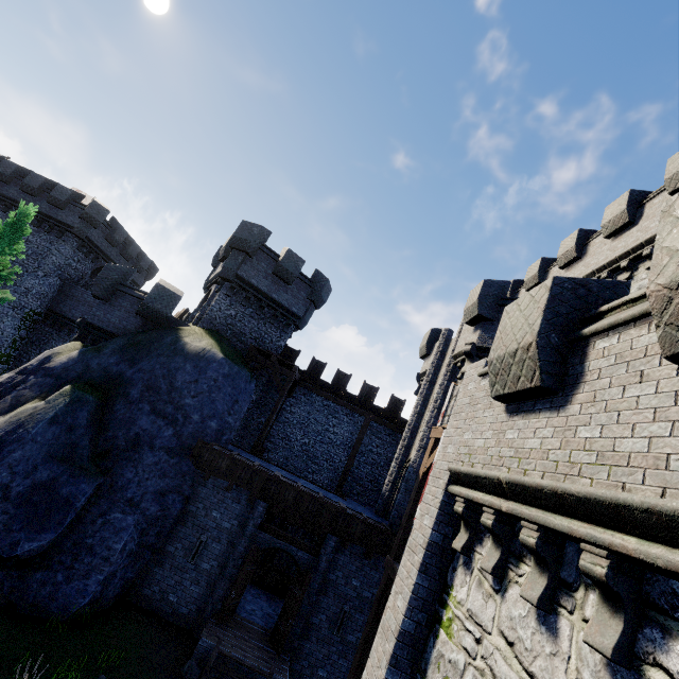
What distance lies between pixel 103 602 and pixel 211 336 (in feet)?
36.0

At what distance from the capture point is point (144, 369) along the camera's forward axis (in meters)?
14.9

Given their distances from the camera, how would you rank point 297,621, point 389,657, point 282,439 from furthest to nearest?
point 282,439, point 297,621, point 389,657

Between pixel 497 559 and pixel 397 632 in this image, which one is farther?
pixel 397 632

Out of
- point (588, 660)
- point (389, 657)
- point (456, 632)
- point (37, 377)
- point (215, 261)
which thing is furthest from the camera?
point (215, 261)

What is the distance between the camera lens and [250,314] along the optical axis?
20188 mm

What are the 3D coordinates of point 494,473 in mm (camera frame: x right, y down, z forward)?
(2382, 2057, 5203)

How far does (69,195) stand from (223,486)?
28.3 m

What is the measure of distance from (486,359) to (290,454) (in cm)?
1592

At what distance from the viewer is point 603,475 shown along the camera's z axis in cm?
347

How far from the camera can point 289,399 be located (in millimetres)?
21625

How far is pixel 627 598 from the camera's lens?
3109 mm

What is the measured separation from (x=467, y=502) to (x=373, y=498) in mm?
15875

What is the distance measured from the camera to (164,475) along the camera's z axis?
42.3ft

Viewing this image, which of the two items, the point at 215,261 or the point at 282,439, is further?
the point at 215,261

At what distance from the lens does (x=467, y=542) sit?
5.87 metres

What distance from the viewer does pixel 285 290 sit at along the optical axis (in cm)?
2094

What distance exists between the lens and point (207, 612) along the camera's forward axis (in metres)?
12.1

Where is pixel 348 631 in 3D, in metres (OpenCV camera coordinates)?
(0.33, 10.83, 12.58)

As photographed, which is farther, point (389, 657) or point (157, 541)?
point (157, 541)

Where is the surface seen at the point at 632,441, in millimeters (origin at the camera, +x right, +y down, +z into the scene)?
(2876, 1004, 3328)

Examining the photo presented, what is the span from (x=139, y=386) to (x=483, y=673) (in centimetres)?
1441

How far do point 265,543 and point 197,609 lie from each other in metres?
3.09
